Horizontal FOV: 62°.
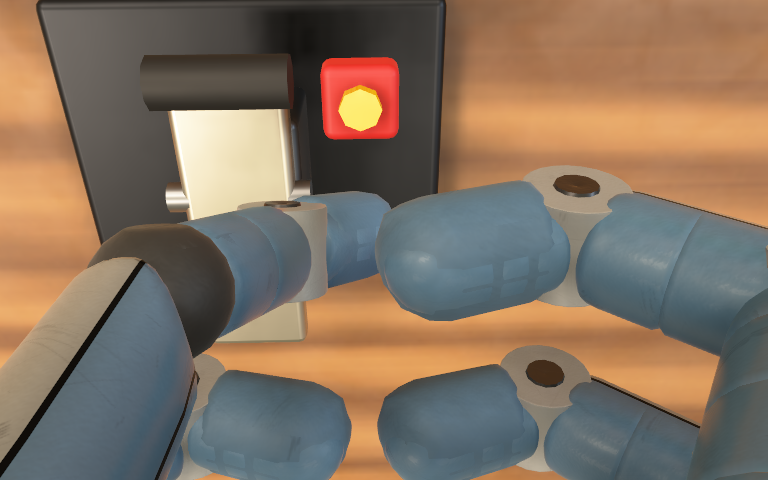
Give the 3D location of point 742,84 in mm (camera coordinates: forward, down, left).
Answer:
(249, -61, -140)

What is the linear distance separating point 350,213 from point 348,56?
0.391 feet

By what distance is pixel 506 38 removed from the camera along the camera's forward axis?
23.7 centimetres

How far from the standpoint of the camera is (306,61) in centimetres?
22.5

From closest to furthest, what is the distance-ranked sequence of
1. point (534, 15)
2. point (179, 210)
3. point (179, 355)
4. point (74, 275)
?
1. point (179, 355)
2. point (179, 210)
3. point (534, 15)
4. point (74, 275)

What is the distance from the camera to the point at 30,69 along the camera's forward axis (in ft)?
0.782

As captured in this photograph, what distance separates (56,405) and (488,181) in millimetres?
228

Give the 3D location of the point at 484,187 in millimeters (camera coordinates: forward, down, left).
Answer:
(93, -8, -15)

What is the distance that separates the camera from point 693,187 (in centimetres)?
27.2

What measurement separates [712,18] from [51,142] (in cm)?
25.8

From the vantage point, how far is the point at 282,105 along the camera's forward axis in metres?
0.180

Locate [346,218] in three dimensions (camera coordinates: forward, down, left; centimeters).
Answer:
(12.0, -0.4, 0.7)

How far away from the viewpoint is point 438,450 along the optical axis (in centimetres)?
10.3

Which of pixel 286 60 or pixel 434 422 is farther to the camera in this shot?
pixel 286 60

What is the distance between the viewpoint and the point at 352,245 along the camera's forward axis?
119 mm

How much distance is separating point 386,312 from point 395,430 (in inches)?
7.73

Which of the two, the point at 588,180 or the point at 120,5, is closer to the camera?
the point at 588,180

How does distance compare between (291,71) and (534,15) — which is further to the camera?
(534,15)

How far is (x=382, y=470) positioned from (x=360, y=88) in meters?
0.254

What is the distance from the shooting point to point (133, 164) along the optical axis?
9.57 inches

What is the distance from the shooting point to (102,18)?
215 mm

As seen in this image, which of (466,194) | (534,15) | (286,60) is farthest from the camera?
(534,15)
